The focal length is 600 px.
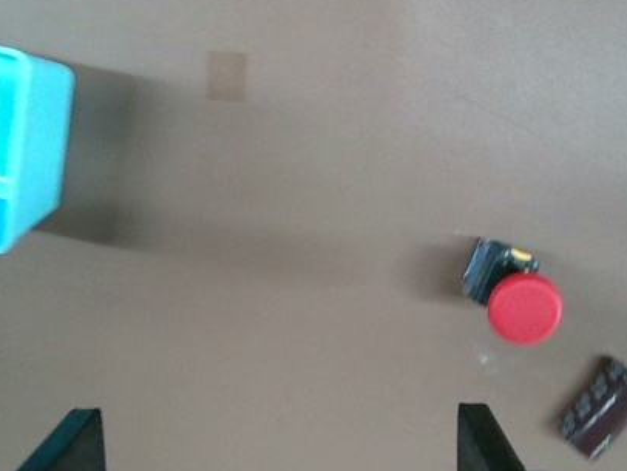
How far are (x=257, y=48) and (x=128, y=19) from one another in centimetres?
7.9

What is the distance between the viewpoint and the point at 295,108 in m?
0.364

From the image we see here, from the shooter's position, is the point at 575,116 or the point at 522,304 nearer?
the point at 522,304

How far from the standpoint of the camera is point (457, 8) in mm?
345

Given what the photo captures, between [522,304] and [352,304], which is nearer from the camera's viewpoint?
[522,304]

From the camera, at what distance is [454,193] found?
374 millimetres

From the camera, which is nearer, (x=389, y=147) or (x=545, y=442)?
(x=389, y=147)

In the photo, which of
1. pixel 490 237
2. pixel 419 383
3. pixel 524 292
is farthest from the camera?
pixel 419 383

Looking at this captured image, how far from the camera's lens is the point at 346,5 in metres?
0.347

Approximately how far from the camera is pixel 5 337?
0.410 m

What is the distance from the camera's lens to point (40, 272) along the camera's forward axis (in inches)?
15.63

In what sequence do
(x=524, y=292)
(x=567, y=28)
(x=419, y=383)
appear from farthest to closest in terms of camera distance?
(x=419, y=383) → (x=567, y=28) → (x=524, y=292)

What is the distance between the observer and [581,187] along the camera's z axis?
1.215 ft

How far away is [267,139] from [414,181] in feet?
0.312

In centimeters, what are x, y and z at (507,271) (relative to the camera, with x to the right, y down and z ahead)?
(11.1, 2.0, 34.3)

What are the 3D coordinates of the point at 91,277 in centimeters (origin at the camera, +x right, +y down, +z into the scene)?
(-14.5, 2.7, 39.7)

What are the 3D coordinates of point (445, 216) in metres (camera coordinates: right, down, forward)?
(0.084, -0.012, 0.378)

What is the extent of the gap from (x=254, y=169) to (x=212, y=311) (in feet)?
0.325

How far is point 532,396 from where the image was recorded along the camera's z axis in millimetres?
408

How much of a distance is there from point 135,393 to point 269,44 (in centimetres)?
25.0

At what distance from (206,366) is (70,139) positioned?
17.2cm

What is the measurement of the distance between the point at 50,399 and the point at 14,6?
0.850 feet

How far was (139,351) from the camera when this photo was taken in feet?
1.342
